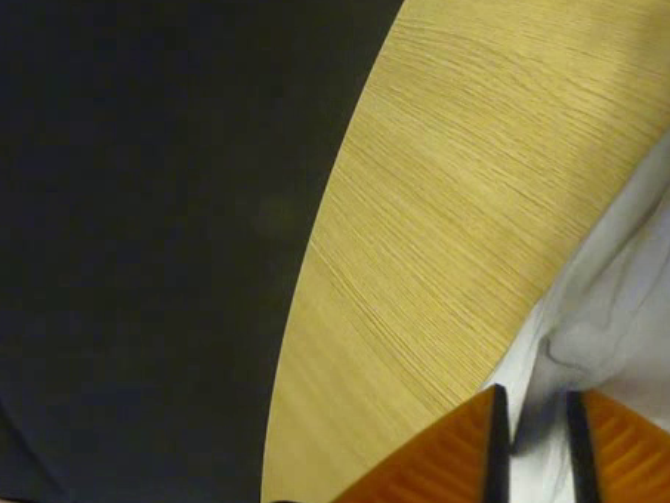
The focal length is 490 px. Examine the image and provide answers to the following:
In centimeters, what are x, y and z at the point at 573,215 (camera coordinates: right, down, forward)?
(11.6, -1.9, 21.0)

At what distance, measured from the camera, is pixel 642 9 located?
172 mm

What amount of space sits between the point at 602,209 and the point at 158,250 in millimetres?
317

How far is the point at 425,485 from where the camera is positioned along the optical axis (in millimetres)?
94

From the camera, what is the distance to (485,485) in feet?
0.298

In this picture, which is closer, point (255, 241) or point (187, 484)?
point (255, 241)

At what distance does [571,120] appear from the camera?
0.212 metres

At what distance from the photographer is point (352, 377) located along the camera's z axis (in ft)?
1.294

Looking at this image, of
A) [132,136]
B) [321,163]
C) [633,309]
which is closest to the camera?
[633,309]

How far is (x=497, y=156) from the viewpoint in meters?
0.257

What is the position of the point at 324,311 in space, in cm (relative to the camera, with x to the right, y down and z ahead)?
(-1.2, 6.1, 43.3)

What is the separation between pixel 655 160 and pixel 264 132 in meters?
0.281

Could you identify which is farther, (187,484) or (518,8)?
(187,484)

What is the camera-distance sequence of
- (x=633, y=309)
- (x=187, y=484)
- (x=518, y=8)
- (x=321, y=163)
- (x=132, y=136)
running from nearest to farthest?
(x=633, y=309) → (x=518, y=8) → (x=132, y=136) → (x=321, y=163) → (x=187, y=484)

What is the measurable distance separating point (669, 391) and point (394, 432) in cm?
24.1

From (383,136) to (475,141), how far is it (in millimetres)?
101

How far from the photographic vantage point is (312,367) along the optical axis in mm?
461

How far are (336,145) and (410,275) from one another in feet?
0.524

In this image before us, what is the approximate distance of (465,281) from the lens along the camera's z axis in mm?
277

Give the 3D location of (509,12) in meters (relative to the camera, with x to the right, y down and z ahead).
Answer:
(0.101, -0.173, 0.251)

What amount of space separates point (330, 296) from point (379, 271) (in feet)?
0.268

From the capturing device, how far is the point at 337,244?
0.413 metres

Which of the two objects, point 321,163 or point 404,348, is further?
point 321,163
